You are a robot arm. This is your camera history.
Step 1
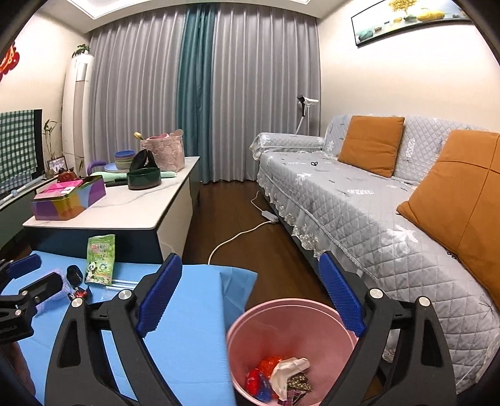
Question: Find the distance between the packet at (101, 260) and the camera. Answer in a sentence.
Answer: The packet at (101, 260) sits about 340mm away.

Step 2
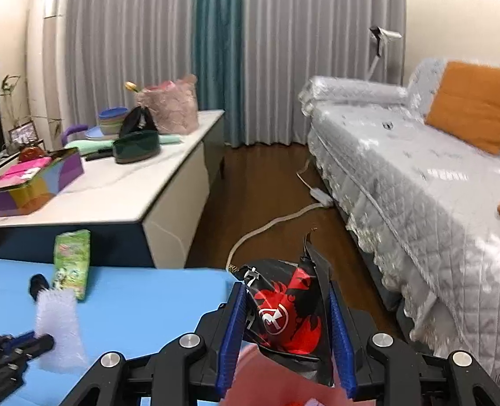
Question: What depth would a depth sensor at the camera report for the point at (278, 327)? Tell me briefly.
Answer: 103mm.

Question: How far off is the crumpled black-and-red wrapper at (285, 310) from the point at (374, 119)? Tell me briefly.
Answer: Roughly 1276mm.

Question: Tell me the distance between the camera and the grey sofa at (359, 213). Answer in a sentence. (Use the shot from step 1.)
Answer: It's 483mm away.

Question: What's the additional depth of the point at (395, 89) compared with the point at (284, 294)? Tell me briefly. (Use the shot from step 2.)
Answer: Just about 1435mm.

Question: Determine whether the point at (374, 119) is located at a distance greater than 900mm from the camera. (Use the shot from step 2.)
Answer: yes

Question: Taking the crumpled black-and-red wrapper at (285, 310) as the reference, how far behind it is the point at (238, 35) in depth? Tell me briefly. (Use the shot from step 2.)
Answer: Around 1737mm, I think.

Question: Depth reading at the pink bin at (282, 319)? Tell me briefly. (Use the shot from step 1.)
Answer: 372mm or so.

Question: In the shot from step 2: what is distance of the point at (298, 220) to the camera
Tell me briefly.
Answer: Close to 1174mm.

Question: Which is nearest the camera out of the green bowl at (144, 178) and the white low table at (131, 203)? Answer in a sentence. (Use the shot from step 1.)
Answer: It looks like the white low table is nearer.

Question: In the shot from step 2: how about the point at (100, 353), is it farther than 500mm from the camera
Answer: no

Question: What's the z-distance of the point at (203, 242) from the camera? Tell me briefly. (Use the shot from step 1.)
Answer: About 1073mm.

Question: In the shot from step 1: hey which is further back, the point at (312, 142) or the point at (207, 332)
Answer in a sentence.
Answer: The point at (312, 142) sits farther back.

